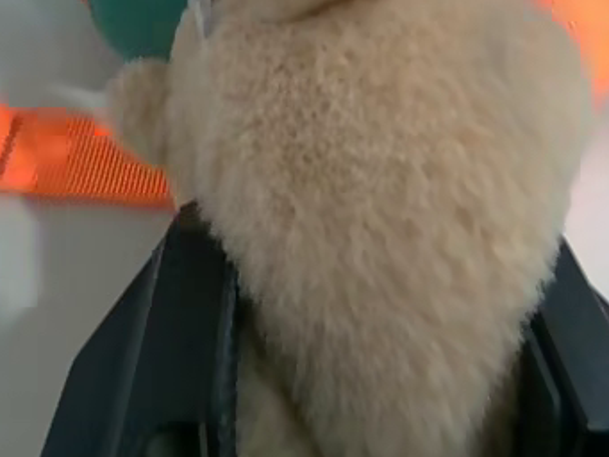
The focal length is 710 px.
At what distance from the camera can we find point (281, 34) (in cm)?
7.1

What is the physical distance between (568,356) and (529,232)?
0.01m

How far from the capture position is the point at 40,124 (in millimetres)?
172

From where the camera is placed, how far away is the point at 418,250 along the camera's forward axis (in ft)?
0.21

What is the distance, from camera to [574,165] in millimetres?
70

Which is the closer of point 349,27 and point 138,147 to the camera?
point 349,27

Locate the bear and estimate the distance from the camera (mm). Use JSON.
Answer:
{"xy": [384, 254], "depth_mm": 63}

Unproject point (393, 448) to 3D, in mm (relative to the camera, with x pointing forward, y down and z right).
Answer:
(65, 20, 8)

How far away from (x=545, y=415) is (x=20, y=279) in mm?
124

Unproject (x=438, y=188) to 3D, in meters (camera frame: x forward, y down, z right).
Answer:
(0.063, -0.004, 0.012)

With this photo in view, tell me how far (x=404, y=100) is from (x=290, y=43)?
0.01 meters

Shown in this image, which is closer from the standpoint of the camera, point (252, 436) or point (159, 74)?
point (252, 436)

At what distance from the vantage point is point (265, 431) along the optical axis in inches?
2.74

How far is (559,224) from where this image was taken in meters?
0.07

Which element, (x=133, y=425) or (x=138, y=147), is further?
(x=138, y=147)

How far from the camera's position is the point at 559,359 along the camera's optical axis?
2.43 inches

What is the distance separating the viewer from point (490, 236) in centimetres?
6.3

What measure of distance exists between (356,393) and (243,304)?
0.01m
